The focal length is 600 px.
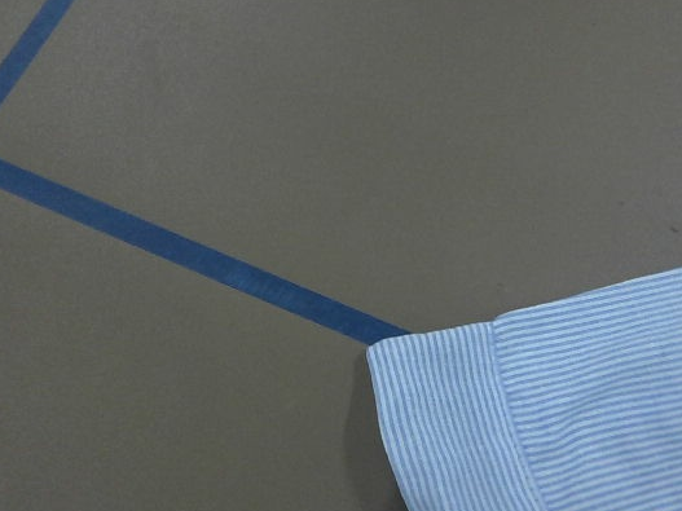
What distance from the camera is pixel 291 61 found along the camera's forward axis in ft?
0.793

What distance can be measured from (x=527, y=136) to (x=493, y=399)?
10.3 centimetres

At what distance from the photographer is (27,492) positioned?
0.191 metres

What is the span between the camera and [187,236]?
0.715 ft

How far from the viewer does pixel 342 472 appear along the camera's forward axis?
0.629 ft

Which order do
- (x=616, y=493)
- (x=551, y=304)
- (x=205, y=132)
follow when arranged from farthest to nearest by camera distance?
(x=205, y=132), (x=551, y=304), (x=616, y=493)

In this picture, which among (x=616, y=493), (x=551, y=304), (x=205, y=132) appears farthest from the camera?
(x=205, y=132)

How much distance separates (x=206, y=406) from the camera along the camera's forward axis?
0.199m

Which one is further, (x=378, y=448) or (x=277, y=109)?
(x=277, y=109)

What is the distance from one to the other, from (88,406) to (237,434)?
0.050 metres

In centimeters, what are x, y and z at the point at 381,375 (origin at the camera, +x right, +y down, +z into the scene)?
(1.3, 3.9, 19.5)

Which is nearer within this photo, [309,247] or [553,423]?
[553,423]

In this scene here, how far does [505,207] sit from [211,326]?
0.374 feet

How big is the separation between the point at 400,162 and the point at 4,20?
0.170 metres

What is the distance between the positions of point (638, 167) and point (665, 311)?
0.190ft

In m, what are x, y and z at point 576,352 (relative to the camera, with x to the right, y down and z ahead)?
(0.079, 0.033, 0.199)

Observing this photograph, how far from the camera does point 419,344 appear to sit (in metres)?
0.199

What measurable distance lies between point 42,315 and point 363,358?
0.111 metres

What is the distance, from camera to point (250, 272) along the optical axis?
21.3cm

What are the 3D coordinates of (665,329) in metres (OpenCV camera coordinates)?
(0.110, 0.025, 0.199)

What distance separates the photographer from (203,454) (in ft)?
0.637

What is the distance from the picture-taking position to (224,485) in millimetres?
191

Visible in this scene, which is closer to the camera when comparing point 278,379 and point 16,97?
point 278,379
